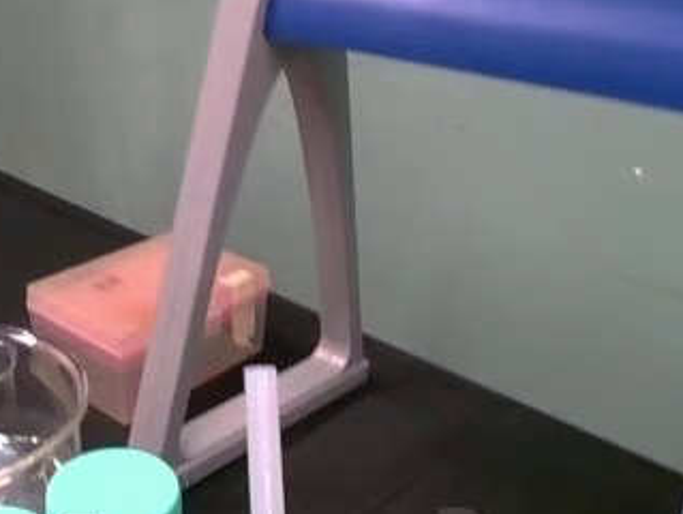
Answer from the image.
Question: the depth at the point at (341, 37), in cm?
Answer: 31.6

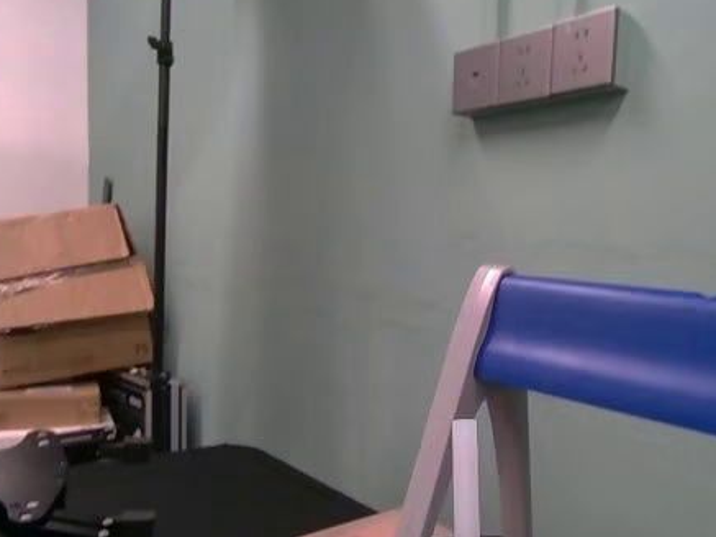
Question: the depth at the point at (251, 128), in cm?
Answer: 150.9

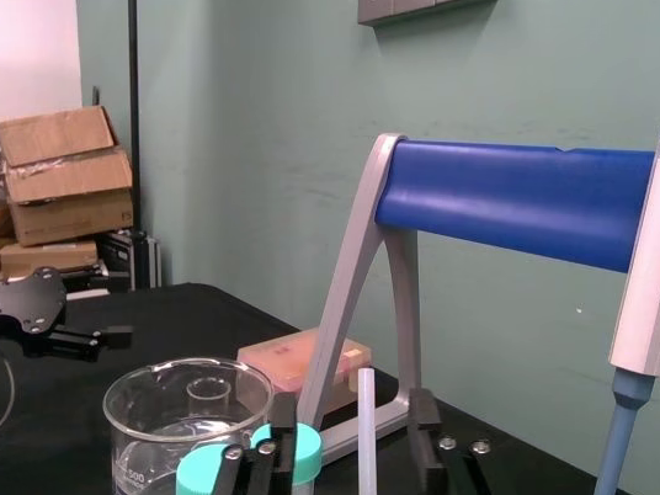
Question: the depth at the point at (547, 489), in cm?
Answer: 39.1

